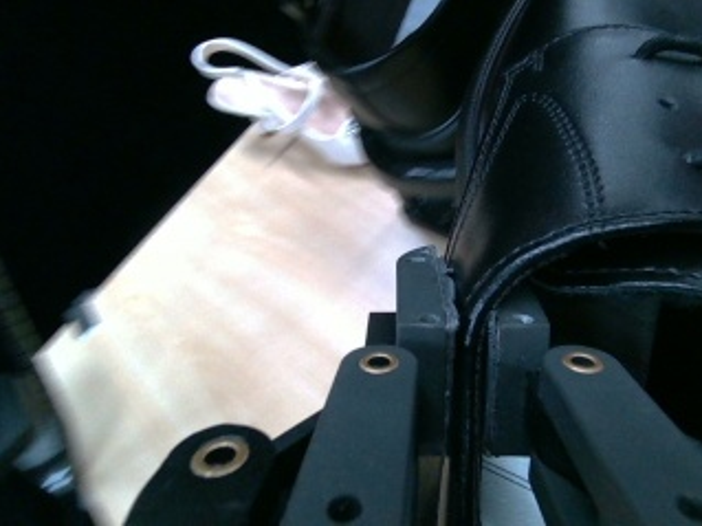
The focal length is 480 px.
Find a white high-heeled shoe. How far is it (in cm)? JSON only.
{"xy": [284, 97], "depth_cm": 46.4}
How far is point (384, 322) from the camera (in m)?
0.095
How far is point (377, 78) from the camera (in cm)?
21.3
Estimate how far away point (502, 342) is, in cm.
7.7
